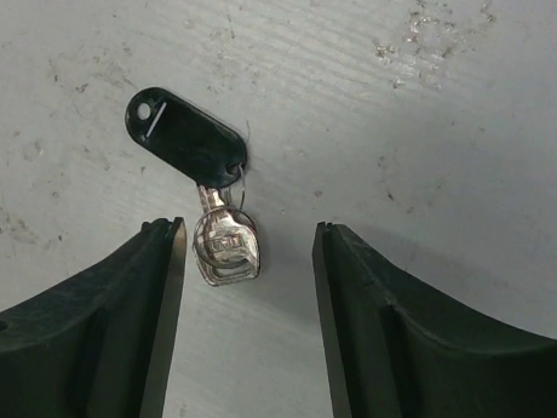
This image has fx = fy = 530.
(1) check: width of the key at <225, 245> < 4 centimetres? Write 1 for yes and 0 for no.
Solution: 1
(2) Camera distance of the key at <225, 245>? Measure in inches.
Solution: 7.4 inches
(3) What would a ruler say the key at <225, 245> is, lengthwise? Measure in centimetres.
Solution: 3.4 centimetres
